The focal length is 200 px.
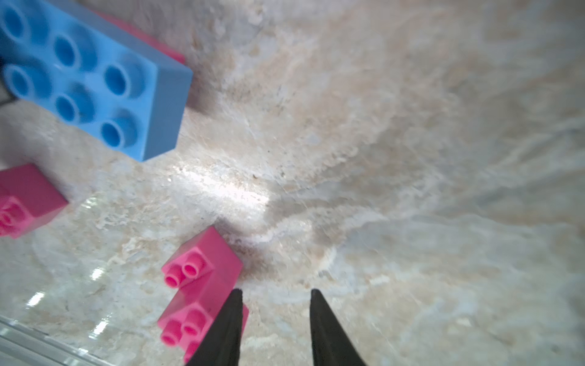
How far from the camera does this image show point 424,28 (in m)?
0.08

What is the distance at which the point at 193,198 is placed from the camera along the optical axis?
120 mm

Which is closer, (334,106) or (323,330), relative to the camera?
(323,330)

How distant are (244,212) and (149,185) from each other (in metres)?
0.06

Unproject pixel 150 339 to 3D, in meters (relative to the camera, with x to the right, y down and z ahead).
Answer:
(-0.113, 0.127, 0.179)

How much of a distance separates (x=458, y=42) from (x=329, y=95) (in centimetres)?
4.9

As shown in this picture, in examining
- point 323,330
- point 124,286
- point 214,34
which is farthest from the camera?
point 124,286

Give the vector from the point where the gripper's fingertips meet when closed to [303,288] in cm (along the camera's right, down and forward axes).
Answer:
(1.4, 1.2, 3.5)

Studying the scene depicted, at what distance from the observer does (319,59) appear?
0.283 ft

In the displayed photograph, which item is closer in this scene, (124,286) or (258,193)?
(258,193)

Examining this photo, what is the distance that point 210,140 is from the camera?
0.349 ft

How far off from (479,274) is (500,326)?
3.7 cm

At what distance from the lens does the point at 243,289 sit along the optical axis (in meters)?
0.14

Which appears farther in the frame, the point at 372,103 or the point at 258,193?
the point at 258,193

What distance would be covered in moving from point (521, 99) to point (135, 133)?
0.469ft

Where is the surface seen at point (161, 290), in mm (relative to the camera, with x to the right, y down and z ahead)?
(-89, 74, 153)

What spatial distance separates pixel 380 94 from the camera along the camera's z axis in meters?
0.09

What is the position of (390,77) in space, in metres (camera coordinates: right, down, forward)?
(0.046, -0.041, 0.084)

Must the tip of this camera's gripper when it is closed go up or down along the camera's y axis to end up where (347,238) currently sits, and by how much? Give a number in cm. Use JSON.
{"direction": "up", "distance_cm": 2.3}

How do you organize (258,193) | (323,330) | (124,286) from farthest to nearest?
1. (124,286)
2. (258,193)
3. (323,330)

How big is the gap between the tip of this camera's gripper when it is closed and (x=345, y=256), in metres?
0.04

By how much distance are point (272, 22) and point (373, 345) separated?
7.21 inches

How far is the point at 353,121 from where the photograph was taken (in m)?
0.09

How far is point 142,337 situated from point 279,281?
14.7cm

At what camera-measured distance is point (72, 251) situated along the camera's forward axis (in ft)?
0.51

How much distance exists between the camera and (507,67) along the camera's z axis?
0.08 m

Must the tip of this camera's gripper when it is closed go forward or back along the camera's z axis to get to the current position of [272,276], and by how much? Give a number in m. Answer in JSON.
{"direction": "forward", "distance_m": 0.035}
